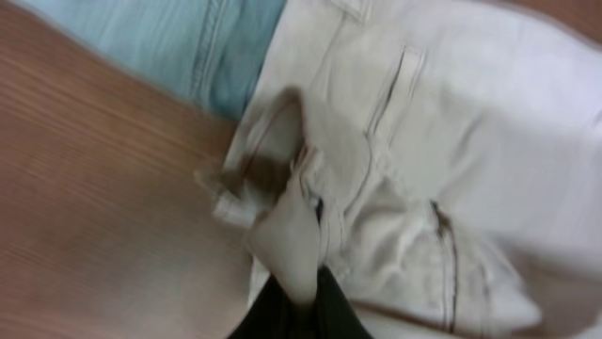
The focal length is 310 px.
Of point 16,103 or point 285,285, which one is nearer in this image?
point 285,285

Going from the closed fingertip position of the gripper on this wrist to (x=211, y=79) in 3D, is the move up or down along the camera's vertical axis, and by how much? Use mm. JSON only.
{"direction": "up", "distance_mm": 88}

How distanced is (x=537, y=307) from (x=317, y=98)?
27.3 centimetres

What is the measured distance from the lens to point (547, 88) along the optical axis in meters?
0.25

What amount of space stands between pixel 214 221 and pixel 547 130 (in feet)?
0.94

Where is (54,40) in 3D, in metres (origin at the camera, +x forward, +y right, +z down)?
(0.206, -0.169, -0.088)

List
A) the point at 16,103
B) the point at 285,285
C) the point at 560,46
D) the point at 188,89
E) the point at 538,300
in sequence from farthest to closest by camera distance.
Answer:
1. the point at 538,300
2. the point at 560,46
3. the point at 16,103
4. the point at 188,89
5. the point at 285,285

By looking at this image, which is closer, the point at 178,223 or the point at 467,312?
the point at 178,223

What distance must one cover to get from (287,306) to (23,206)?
243mm

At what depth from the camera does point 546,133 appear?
25.9cm

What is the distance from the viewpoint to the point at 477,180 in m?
0.25

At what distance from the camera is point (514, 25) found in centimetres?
24.3

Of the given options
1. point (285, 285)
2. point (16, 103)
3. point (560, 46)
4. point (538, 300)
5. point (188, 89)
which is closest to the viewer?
point (285, 285)

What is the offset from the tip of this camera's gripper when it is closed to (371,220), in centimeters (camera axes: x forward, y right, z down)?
(13.1, 5.1, 0.3)

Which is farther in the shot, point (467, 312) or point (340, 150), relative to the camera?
point (467, 312)

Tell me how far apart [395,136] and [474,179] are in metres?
0.08

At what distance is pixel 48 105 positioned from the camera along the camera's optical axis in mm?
210

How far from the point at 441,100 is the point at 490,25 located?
0.07 m

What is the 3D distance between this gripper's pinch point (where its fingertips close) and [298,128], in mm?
124

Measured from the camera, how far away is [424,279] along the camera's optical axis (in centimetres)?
23.8

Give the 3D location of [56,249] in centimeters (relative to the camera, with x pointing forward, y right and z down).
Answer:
(22.2, -18.0, 5.8)

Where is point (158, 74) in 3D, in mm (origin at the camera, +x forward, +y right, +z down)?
(183, -87, -58)

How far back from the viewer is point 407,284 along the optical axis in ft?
0.77

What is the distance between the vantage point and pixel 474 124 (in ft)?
0.81

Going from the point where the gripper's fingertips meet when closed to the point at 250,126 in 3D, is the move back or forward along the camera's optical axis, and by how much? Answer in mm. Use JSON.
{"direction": "forward", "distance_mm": 102}

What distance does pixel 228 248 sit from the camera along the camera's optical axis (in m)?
0.24

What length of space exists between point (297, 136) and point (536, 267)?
25.2 centimetres
